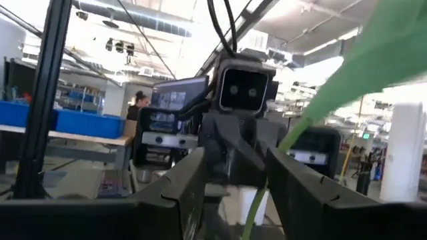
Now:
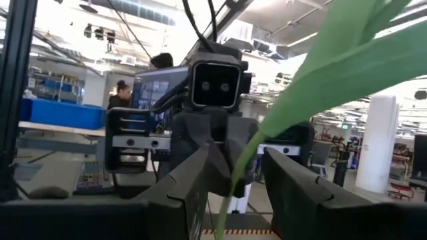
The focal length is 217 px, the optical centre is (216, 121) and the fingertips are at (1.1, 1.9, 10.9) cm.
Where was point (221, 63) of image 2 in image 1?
[249, 68]
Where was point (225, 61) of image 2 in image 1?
[253, 66]
